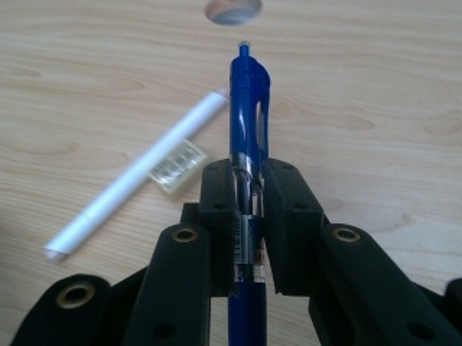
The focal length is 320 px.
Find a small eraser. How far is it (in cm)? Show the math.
Pixel: (175, 172)
Edge pixels: (160, 187), (199, 149)
Size in pixels = sqrt((199 - 160)^2 + (187 - 149)^2) = 54 px
Real size: about 3.2 cm
Depth = focal length * real size / size in pixels = 320 * 3.2 / 54 = 19.0 cm
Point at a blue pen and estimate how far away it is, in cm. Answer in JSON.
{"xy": [247, 183], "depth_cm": 10.2}
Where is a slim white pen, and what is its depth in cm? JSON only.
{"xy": [94, 216], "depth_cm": 17.7}
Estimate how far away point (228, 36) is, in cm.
25.4
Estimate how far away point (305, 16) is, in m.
0.253
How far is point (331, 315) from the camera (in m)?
0.069
